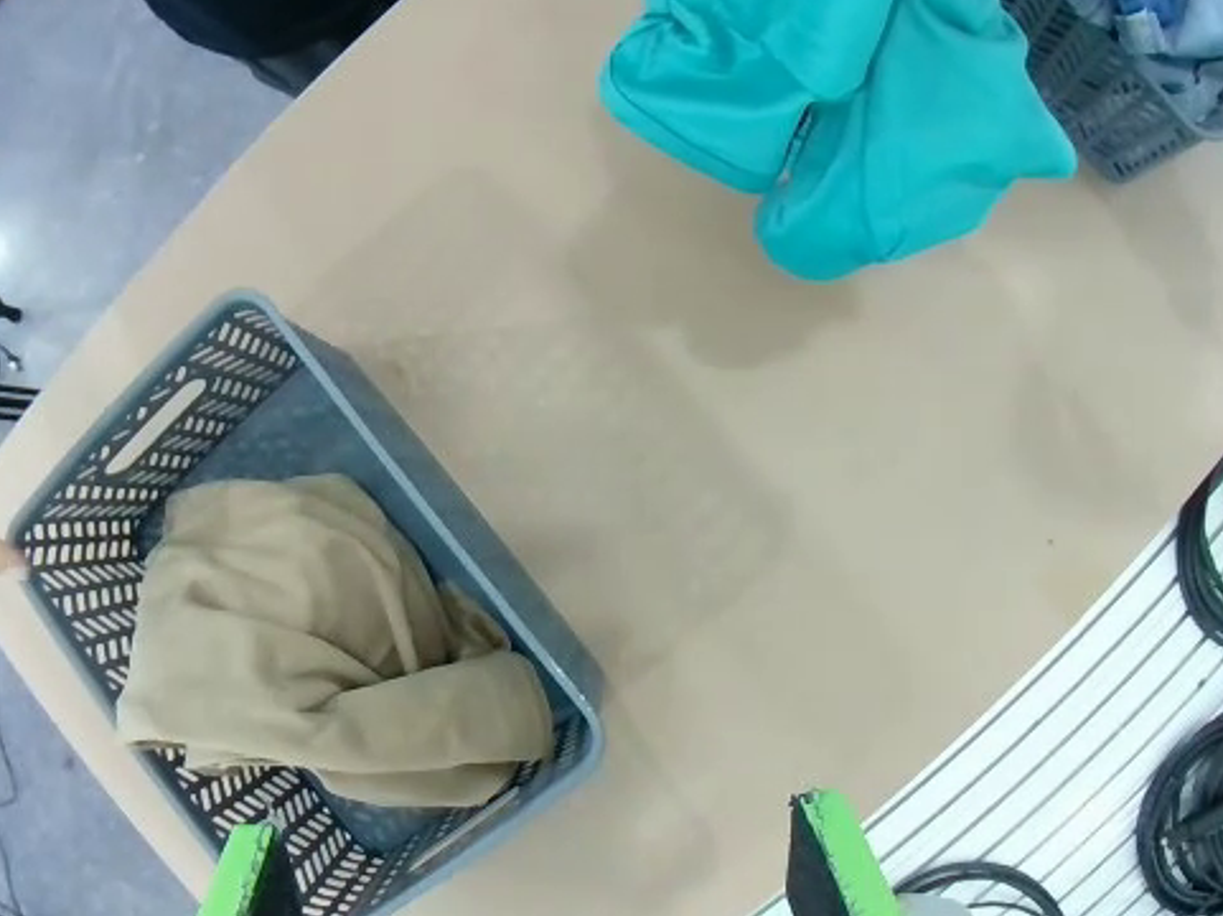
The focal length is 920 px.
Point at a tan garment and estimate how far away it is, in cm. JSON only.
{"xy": [301, 642], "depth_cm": 43.7}
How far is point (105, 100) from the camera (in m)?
1.557
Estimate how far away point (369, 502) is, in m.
0.531
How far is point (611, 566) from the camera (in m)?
0.548
